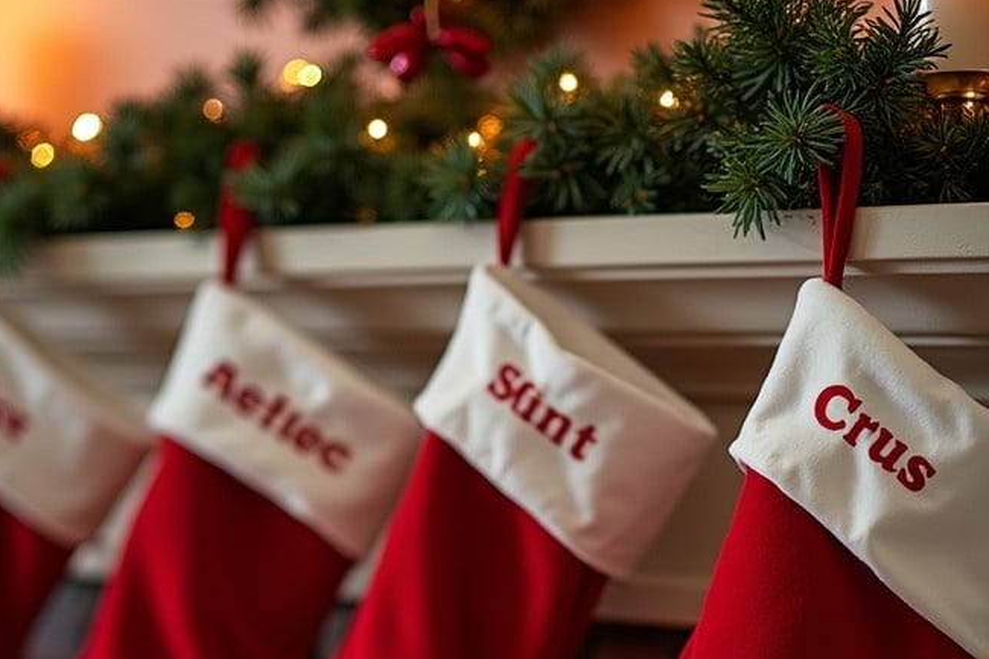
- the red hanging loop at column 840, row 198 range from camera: 5 feet.
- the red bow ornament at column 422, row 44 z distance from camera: 6 feet.
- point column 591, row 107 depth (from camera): 5 feet.
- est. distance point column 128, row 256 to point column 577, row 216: 1 foot.
